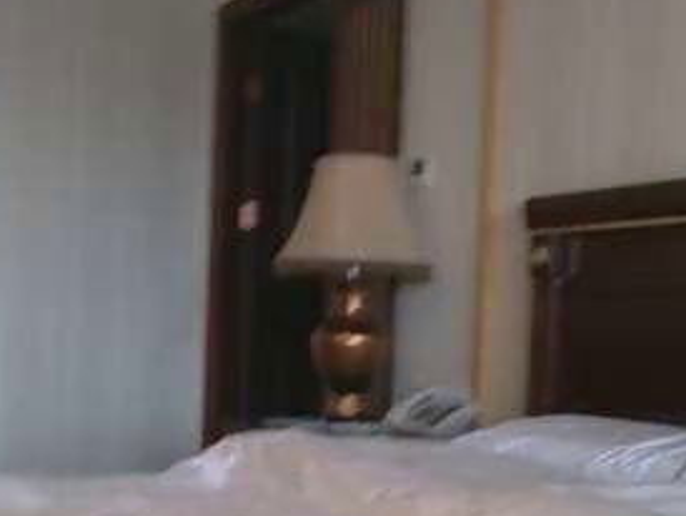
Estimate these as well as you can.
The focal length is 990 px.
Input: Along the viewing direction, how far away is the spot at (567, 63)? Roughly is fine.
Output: 2.5 m
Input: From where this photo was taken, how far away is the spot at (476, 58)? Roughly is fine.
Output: 2.8 m
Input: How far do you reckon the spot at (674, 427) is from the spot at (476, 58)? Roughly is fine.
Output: 1.2 m
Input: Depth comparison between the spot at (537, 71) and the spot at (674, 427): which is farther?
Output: The spot at (537, 71)
